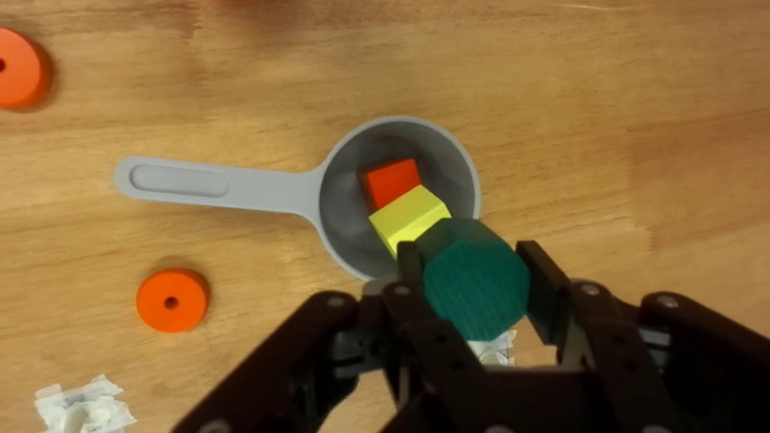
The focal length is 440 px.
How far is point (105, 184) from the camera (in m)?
0.237
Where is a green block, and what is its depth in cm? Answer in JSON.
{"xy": [475, 294], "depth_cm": 15.6}
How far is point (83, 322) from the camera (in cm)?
24.5
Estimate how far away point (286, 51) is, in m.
0.250
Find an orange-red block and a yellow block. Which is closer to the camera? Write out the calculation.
Orange-red block: at (393, 181), depth ~ 24.1 cm
Yellow block: at (411, 216), depth ~ 21.7 cm
Comparison: 21.7 < 24.1
Answer: yellow block
